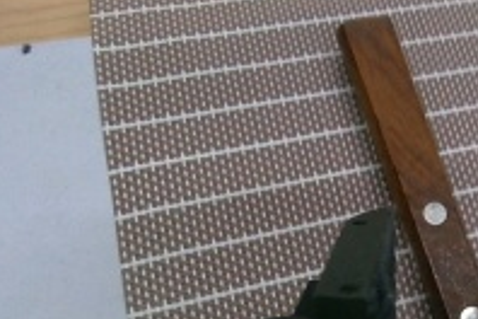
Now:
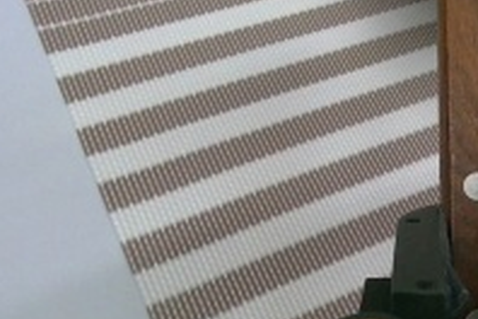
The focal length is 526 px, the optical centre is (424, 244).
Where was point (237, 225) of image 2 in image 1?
out of view
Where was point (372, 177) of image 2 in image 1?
out of view
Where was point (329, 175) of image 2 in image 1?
out of view
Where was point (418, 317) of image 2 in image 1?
on the gripper
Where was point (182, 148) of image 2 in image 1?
out of view
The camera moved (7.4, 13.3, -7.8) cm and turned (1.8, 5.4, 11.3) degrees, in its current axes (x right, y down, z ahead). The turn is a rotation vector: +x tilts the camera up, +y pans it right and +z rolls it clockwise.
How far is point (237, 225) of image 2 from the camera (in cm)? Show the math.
Same point in image 1: out of view, so can't triangulate
Estimated depth: about 17.1 cm
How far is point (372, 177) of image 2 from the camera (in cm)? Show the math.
Same point in image 1: out of view, so can't triangulate
Estimated depth: about 18.6 cm
